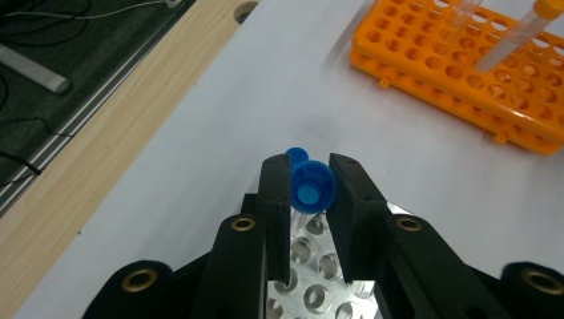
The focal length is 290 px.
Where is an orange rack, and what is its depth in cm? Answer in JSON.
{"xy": [508, 99], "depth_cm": 28.1}
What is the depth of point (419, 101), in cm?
33.5
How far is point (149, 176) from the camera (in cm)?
30.3
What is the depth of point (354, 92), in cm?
34.0
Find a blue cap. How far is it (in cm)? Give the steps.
Position in the image: (311, 178)
Edges: (310, 160), (315, 213)
Size in the image = √((315 − 310)² + (213 − 160)²) = 53 px
Physical size ≈ 1.8 cm
Depth = focal length × physical size / size in the image = 290 × 1.8 / 53 = 9.8 cm
